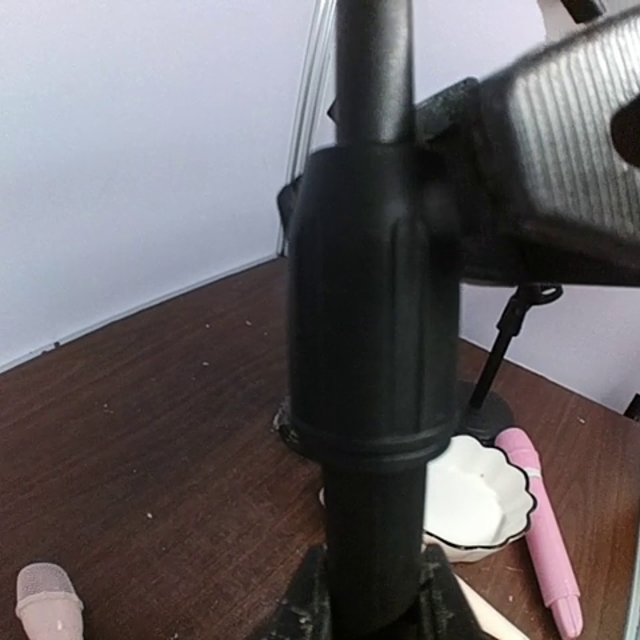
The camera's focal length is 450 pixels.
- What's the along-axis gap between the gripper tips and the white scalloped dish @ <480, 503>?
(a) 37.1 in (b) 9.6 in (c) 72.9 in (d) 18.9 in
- (b)
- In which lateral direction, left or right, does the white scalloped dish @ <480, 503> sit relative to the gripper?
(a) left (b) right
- (b)
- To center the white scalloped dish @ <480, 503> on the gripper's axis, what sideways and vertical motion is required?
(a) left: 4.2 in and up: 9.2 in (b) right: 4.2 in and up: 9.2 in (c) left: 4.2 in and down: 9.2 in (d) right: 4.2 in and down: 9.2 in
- (d)
